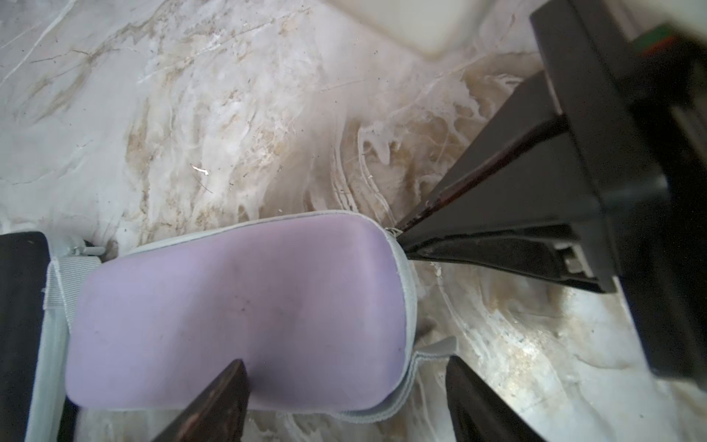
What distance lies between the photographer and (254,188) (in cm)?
16.9

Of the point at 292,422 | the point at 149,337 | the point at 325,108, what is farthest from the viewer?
the point at 325,108

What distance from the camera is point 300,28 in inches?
7.44

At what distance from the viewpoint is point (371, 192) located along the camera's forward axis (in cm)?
15.1

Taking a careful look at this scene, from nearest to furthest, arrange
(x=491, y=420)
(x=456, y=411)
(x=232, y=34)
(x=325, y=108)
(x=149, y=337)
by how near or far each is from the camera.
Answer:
(x=491, y=420)
(x=456, y=411)
(x=149, y=337)
(x=325, y=108)
(x=232, y=34)

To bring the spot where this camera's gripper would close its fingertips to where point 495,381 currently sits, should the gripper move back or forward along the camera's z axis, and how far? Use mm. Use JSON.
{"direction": "forward", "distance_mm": 23}

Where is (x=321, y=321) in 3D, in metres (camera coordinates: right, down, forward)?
(-0.010, 0.031, 0.089)

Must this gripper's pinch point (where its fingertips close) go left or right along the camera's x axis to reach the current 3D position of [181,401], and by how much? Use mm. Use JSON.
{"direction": "left", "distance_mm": 65}

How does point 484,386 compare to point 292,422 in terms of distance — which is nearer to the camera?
point 484,386

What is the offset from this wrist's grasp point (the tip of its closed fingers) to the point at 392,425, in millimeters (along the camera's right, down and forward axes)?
(22, 41, 28)

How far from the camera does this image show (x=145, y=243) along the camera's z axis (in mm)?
179

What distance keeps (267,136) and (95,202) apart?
15.2cm

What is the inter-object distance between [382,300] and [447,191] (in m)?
0.044

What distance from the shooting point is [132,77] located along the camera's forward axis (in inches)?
8.61

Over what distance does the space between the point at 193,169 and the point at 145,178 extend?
0.043 m

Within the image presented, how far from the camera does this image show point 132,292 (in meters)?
0.115

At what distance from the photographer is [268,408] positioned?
0.291 feet

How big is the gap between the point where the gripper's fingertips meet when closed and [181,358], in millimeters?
68

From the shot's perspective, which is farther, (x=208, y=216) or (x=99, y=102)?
(x=99, y=102)

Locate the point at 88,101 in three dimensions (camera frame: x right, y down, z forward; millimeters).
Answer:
(-236, -110, 225)

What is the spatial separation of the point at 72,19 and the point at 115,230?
9.51 inches

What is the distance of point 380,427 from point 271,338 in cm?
7.8

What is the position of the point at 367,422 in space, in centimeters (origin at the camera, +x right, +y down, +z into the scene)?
(0.9, 9.0, 12.4)

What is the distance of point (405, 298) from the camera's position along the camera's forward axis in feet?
0.295

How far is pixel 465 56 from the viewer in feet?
0.509

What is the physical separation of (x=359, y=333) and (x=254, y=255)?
0.166 feet
